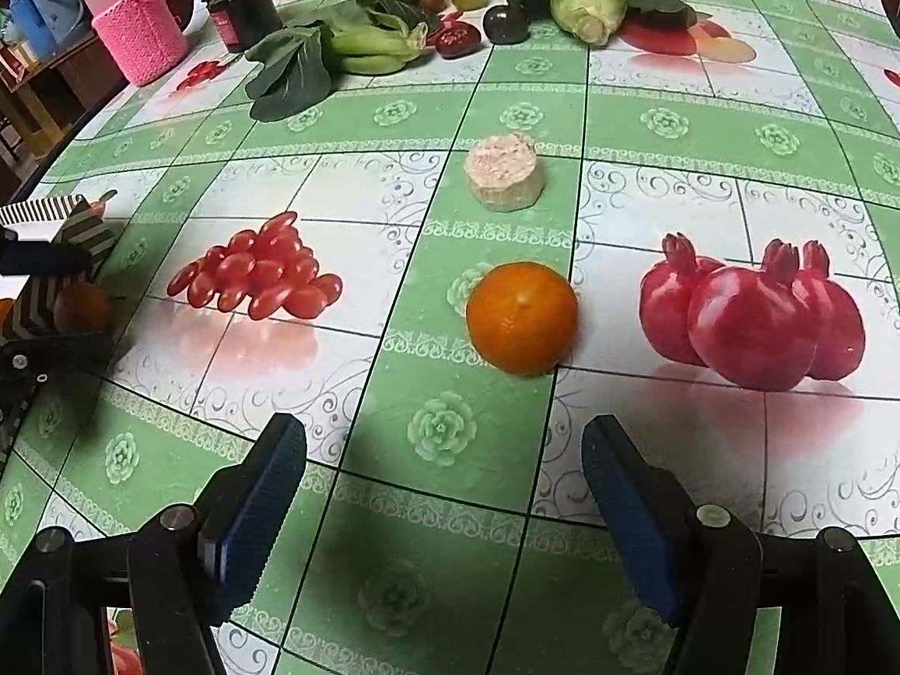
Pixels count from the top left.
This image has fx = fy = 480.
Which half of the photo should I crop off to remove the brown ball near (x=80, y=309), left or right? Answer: left
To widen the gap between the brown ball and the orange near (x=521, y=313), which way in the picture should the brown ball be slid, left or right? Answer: left
